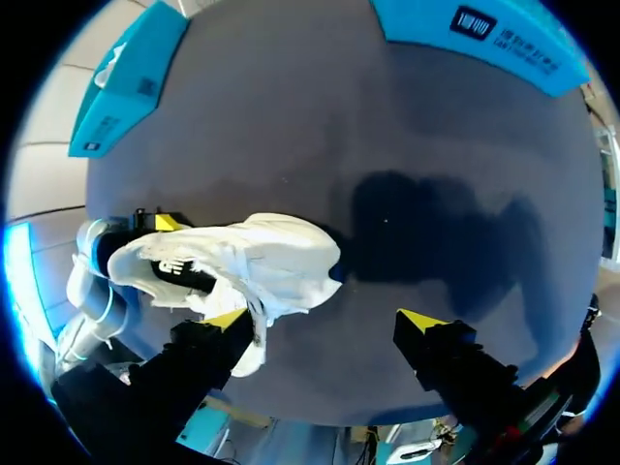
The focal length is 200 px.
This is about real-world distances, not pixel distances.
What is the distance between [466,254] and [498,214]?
0.069m

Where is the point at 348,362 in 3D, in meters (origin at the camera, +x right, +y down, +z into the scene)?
(0.034, 0.174, 0.245)

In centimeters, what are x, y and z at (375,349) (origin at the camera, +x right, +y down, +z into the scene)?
(6.8, 14.7, 23.6)

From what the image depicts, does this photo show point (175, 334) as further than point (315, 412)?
No

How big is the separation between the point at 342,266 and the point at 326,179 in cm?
9.6

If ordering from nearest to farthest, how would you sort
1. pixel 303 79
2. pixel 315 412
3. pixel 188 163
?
1. pixel 303 79
2. pixel 188 163
3. pixel 315 412

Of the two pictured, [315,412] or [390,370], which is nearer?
[390,370]

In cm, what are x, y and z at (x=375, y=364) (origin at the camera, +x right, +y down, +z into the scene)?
(7.2, 17.7, 24.0)

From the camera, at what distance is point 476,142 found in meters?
0.172

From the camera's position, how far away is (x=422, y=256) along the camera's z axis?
0.208 meters

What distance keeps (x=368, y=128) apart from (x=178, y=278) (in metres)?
0.298

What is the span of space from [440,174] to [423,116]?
6.9cm

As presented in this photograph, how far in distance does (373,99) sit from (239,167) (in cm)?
17.5

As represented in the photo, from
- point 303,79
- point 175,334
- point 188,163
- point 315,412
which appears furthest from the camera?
point 315,412

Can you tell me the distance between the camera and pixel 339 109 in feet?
0.633

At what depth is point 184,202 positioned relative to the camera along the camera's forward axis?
0.243 meters

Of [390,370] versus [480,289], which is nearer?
[480,289]

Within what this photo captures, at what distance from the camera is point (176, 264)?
21.7 cm

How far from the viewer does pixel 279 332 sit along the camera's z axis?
0.826 ft

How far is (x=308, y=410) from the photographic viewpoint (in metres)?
0.277

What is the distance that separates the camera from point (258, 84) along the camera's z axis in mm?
199

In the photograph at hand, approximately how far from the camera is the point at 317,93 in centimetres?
19.2

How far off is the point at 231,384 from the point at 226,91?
0.503 meters
